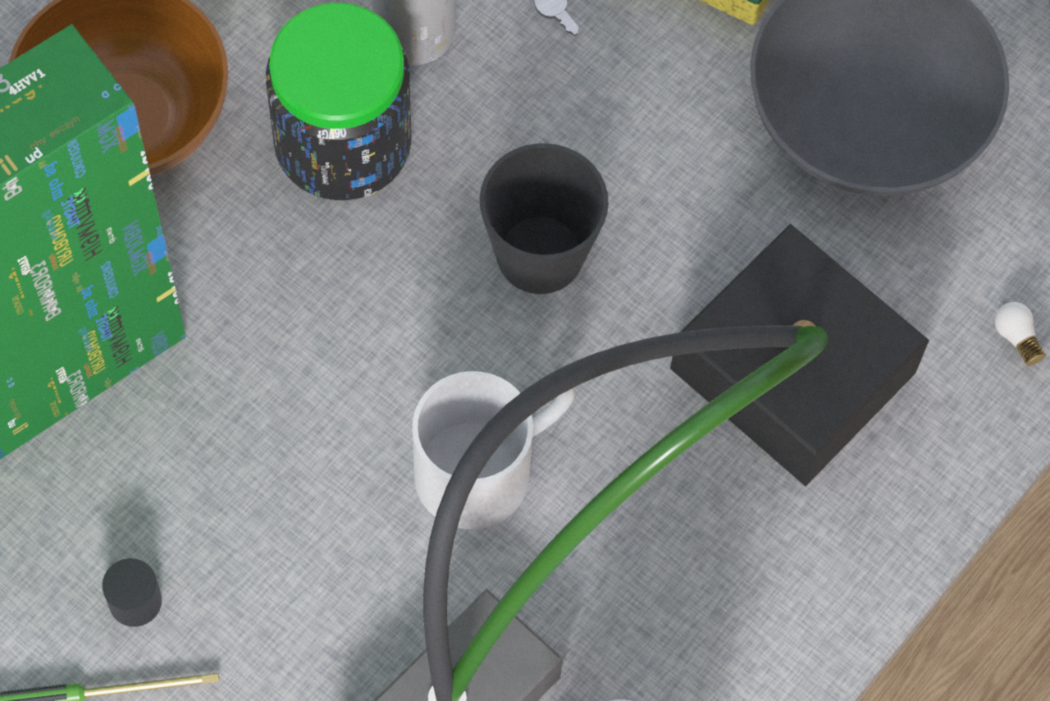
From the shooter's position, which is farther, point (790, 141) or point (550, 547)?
point (790, 141)

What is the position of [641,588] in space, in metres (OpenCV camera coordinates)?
(0.069, 0.142, 1.633)

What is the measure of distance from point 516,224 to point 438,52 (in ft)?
0.420

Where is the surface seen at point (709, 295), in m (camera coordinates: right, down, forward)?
(0.115, -0.035, 1.709)

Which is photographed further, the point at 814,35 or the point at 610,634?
the point at 814,35

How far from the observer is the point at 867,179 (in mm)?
1731

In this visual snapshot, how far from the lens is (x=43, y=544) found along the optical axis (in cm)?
163.4

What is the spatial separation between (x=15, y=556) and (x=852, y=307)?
522mm

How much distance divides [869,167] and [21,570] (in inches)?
23.02

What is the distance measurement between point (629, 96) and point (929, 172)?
0.198m

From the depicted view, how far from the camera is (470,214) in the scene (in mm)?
1727

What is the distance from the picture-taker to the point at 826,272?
1.655m

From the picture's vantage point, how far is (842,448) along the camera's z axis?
1672mm

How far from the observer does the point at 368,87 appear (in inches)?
64.44

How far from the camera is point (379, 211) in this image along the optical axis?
1.726 metres

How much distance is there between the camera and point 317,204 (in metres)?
1.727

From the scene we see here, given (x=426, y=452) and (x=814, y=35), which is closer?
(x=426, y=452)
